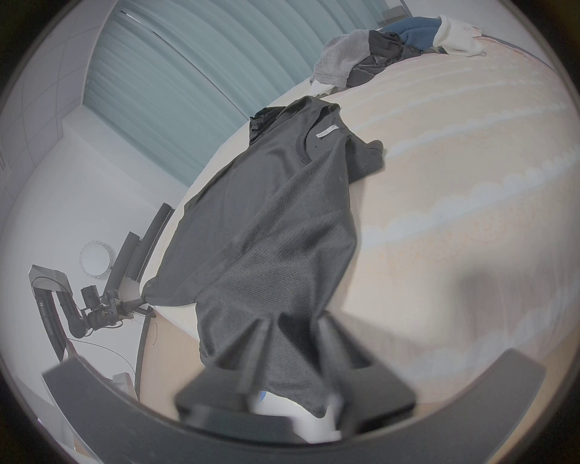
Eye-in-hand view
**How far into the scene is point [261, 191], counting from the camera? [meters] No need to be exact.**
0.23

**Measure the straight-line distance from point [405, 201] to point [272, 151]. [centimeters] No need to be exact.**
25

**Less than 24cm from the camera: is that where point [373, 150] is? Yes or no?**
yes

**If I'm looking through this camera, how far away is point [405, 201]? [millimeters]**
88

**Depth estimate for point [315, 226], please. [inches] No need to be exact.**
5

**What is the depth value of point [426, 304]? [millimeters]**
57

